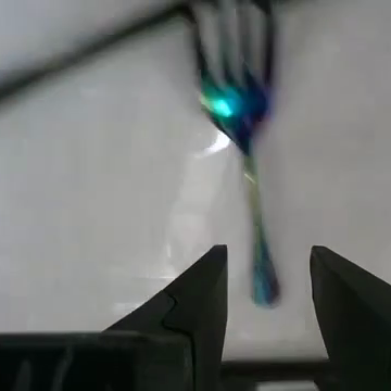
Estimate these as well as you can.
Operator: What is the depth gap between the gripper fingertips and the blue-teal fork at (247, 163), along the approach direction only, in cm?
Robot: 3.3
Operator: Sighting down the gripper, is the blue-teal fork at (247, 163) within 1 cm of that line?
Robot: no
